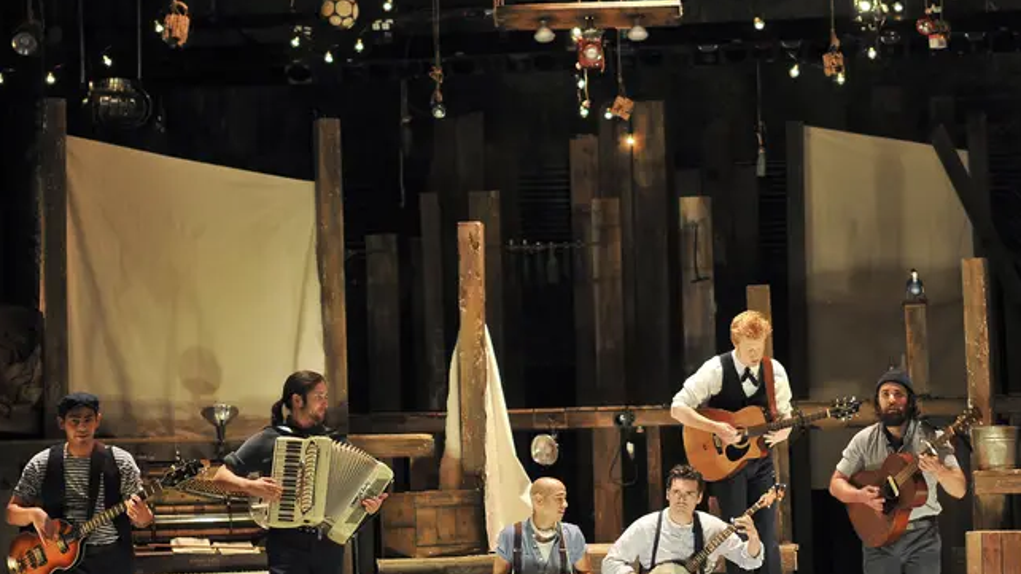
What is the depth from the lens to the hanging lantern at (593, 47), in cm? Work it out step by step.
Opposite edges: (590, 28), (591, 71)
True span across the line of sight ≈ 23.4 cm
Span in pixels = sqrt((591 - 590)^2 + (71 - 28)^2) = 43 px
Focal length ≈ 1840 px
Distance from the camera = focal length * true span / span in pixels = 1840 * 23.4 / 43 = 1001.3 cm
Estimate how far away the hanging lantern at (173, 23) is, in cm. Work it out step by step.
Opposite edges: (180, 0), (171, 45)
True span across the line of sight ≈ 27.2 cm
Span in pixels = sqrt((180 - 171)^2 + (45 - 0)^2) = 46 px
Distance from the camera = focal length * true span / span in pixels = 1840 * 27.2 / 46 = 1088.0 cm
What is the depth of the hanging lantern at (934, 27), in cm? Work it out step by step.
Opposite edges: (924, 9), (946, 48)
True span across the line of sight ≈ 29.2 cm
Span in pixels = sqrt((946 - 924)^2 + (48 - 9)^2) = 45 px
Distance from the camera = focal length * true span / span in pixels = 1840 * 29.2 / 45 = 1194.0 cm
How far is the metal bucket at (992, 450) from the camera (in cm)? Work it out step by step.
Opposite edges: (971, 445), (1019, 445)
True span across the line of sight ≈ 30.7 cm
Span in pixels = 1019 - 971 = 48 px
Distance from the camera = focal length * true span / span in pixels = 1840 * 30.7 / 48 = 1176.8 cm
